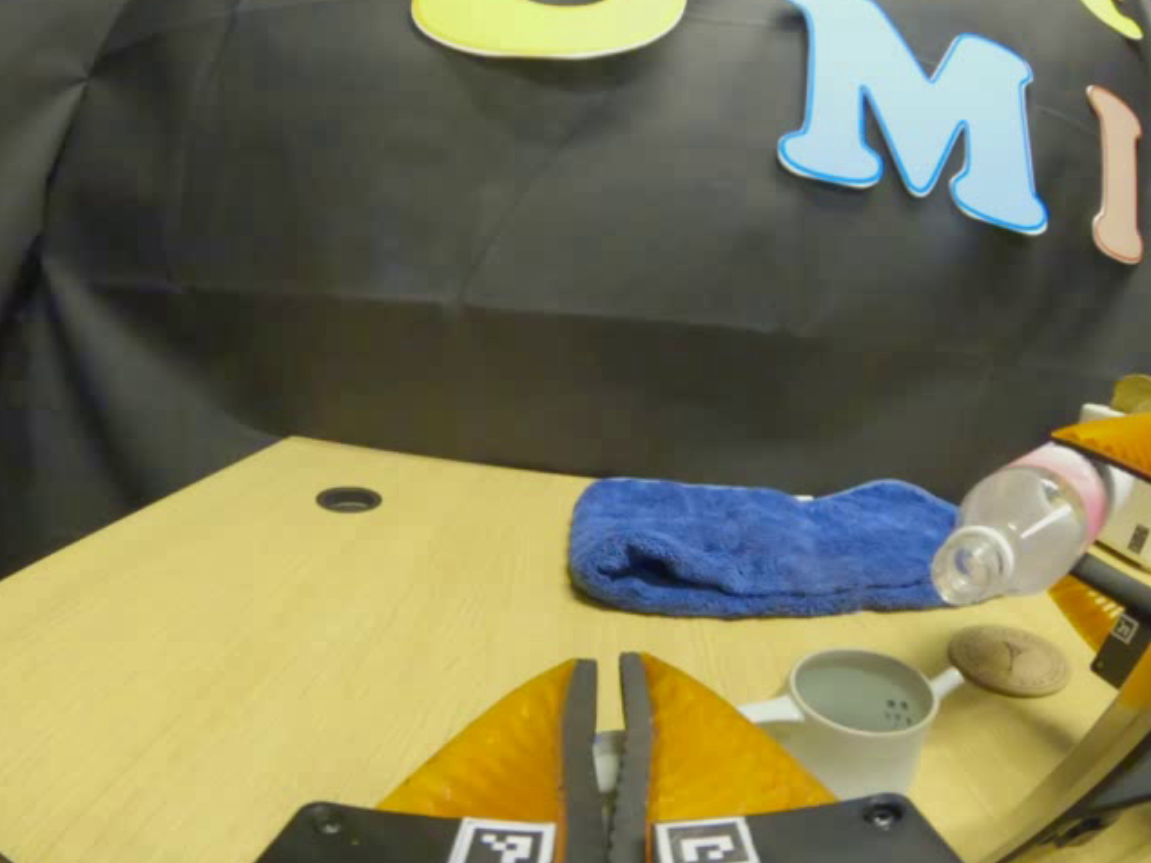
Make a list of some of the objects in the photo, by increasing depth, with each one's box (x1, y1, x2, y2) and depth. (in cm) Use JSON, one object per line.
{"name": "white mug", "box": [740, 649, 962, 800], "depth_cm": 21.0}
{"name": "blue towel", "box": [569, 479, 957, 618], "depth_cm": 36.7}

